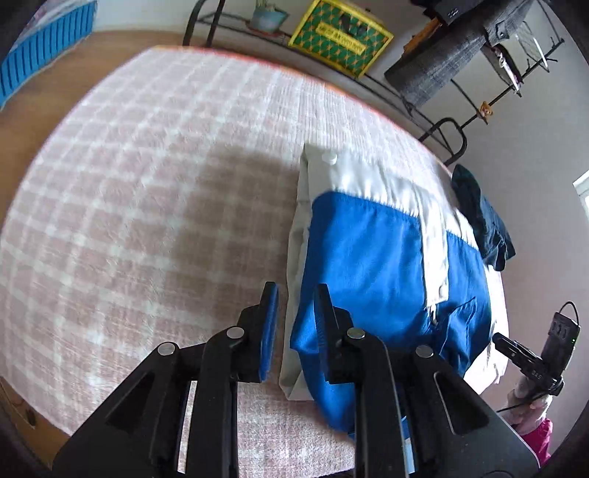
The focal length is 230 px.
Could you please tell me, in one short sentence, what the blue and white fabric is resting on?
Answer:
It is resting on the surface with the pale checked cover.
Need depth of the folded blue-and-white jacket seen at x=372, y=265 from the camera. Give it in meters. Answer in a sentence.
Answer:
It's roughly 0.178 m from the lens.
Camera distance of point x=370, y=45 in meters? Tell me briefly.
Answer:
Depth: 0.623 m.
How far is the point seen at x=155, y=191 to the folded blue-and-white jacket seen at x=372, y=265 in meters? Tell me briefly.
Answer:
Around 0.217 m, point to point.
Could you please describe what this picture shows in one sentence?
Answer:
A wide-angle view from above shows black gripper jaws over a blue and white piece of fabric on a round surface with a pale checked cover, with a black metal rack and another gripper nearby.
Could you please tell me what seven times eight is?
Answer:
Fifty-six
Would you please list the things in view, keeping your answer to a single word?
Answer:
Grippers, garment, tablecloth, rack, box
